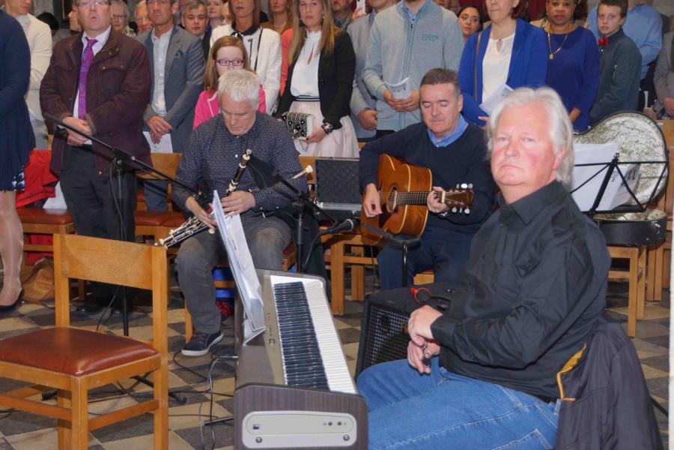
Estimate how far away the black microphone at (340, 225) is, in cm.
345.9
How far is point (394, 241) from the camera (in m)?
3.652
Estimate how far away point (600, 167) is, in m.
3.736
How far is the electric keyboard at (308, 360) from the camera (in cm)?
182.0
